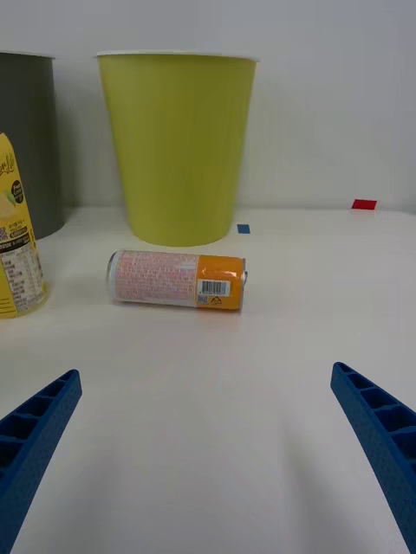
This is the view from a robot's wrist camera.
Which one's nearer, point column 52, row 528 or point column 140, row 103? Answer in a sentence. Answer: It looks like point column 52, row 528 is nearer.
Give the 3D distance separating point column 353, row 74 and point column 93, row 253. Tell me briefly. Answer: Looks like 485mm.
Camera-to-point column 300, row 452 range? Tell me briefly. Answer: Estimated at 218mm.
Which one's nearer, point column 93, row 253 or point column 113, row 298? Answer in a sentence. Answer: That's point column 113, row 298.
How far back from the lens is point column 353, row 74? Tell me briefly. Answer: Looks like 530mm.
